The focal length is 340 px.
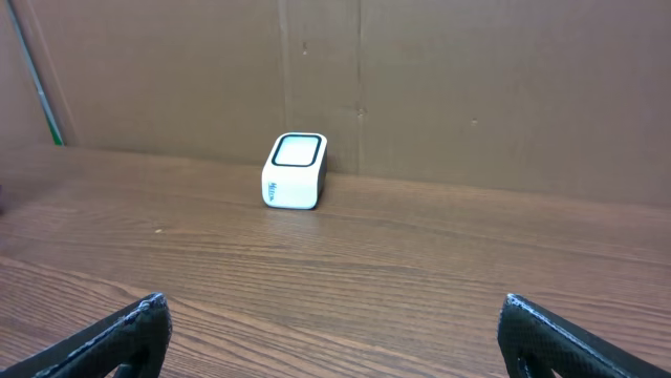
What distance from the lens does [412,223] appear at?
0.491 meters

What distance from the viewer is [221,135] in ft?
2.384

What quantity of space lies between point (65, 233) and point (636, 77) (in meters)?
0.833

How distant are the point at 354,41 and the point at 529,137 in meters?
0.320

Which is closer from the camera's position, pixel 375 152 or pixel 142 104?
pixel 375 152

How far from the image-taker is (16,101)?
85.2 cm

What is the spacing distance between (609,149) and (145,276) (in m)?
0.666

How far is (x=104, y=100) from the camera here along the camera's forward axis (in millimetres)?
796

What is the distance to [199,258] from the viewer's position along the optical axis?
42.8 cm

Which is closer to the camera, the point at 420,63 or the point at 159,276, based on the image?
the point at 159,276

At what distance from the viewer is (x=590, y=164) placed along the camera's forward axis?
52.1 cm

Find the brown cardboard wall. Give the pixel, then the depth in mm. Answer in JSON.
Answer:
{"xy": [473, 85], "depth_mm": 530}

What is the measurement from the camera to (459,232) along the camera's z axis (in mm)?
467

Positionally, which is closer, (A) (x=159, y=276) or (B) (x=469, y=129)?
(A) (x=159, y=276)

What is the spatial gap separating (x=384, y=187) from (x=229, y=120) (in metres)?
0.351

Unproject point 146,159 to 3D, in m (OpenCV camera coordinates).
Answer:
(-0.424, -0.065, 0.771)

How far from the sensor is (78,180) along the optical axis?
67.2 centimetres

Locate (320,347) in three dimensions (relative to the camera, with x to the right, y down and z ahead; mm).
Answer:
(-11, 143, 305)
